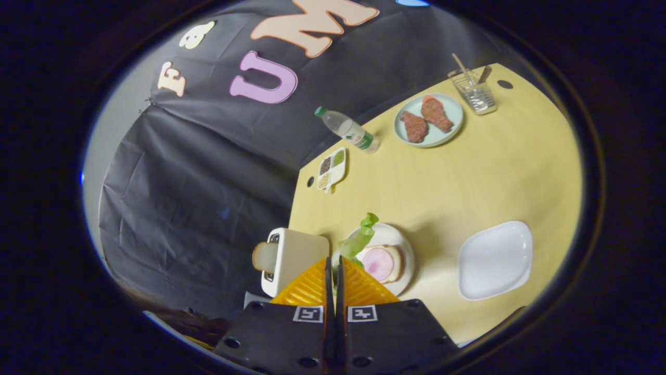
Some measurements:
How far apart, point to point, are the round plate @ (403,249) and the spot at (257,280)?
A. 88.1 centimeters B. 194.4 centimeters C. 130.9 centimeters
A. 88.1 centimeters
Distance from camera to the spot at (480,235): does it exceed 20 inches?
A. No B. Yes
A. No
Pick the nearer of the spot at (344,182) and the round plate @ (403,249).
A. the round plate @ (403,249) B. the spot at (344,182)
A. the round plate @ (403,249)
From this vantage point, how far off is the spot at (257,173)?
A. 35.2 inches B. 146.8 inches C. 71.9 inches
A. 35.2 inches
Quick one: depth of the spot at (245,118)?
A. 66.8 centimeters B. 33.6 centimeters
A. 66.8 centimeters
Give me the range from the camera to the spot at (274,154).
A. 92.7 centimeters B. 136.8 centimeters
A. 92.7 centimeters
